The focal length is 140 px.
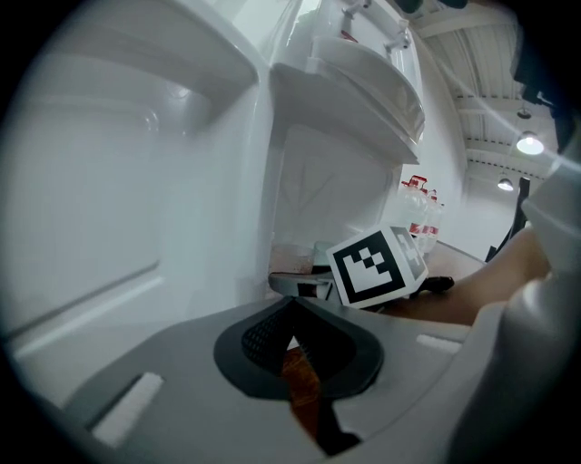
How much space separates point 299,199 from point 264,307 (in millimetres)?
296

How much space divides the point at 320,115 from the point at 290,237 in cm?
29.0

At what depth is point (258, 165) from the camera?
0.107 metres

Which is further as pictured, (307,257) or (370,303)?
(307,257)

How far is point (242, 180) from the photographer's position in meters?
0.098

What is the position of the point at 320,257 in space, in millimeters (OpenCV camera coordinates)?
(58, 53, 275)

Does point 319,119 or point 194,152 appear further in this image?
point 319,119

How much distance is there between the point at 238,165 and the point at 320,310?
11.9 cm

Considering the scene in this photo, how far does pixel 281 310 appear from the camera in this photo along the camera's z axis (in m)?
0.088

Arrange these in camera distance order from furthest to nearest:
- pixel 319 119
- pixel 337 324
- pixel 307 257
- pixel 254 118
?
1. pixel 307 257
2. pixel 319 119
3. pixel 254 118
4. pixel 337 324

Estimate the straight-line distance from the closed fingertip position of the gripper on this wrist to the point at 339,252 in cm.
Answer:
5.3

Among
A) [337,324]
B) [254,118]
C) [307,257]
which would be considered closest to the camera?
[337,324]

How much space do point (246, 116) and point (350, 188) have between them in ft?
1.000

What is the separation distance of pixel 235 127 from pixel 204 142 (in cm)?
2.5

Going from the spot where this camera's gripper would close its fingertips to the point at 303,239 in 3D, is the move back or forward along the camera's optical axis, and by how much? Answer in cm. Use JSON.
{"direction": "forward", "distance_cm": 28.2}

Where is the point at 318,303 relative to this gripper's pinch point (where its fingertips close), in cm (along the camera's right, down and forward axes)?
(1.2, 0.1, -1.3)

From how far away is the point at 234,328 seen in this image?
2.18 inches

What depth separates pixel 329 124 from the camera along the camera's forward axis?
0.141 meters

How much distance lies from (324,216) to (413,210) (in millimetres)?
698

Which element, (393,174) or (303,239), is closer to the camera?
(393,174)

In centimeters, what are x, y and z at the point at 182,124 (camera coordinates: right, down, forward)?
(-7.7, -7.6, 6.5)

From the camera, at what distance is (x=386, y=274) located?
9.5 centimetres

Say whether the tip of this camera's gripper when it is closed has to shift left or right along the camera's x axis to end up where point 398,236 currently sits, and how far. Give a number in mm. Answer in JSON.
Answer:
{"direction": "right", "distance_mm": 83}

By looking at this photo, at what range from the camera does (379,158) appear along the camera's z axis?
20.9 centimetres

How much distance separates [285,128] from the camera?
0.407 feet

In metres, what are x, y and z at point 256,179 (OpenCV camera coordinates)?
(-0.031, -0.045, 0.110)

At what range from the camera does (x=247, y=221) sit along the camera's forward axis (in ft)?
0.379
